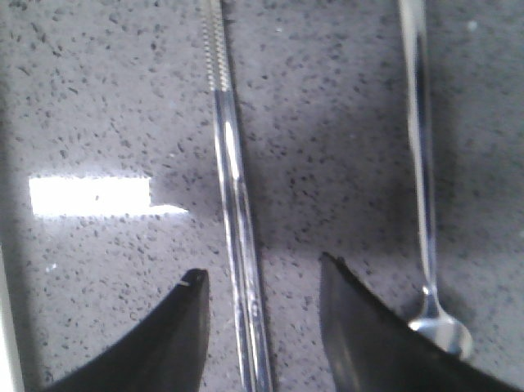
- How much higher or lower than the tool line is the slim spoon near <425, 187>, as seen by the wrist camera?
- 0.5 inches up
- How much higher or lower than the tool line is the long flat silver chopsticks near <232, 204>, as seen by the wrist camera?
- 0.3 inches up
- Side of the long flat silver chopsticks near <232, 204> with respect to the end effector: left or right?
- left
- The slim spoon near <425, 187>: still ahead of the fingertips after they advance 3 inches in the direction they face?
- no
